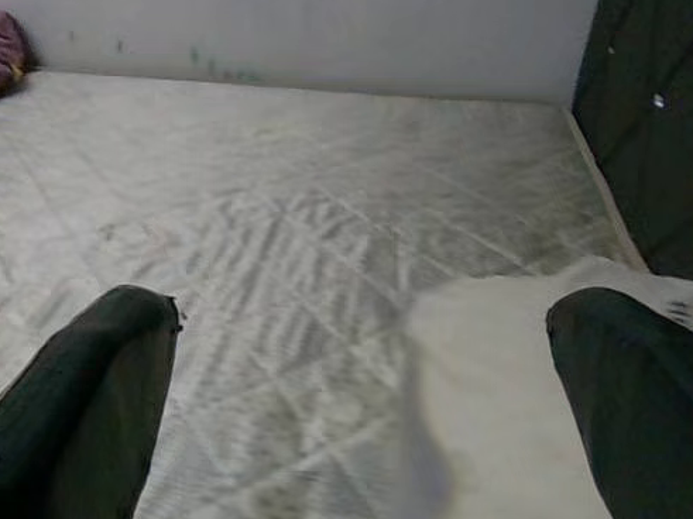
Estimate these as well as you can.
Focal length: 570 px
Q1. Estimate the camera's range to the spot at (449, 425). Measure in inches. Leave out the unit.
A1. 15.5

Q2. What is the distance between the spot at (603, 210) and the spot at (92, 140), measured point to point? Measure in inches. Leave out the unit.
A2. 34.8

Q3. Next, the distance between the spot at (85, 202) and the spot at (681, 388). Measure in inches. Leave out the unit.
A3. 36.1

Q4. Which sits in front relative to the camera, the spot at (85, 202) or the spot at (92, 140)?
A4. spot at (85, 202)

Q5. closer to camera: the spot at (226, 320) or the spot at (681, 388)?
A5. spot at (681, 388)

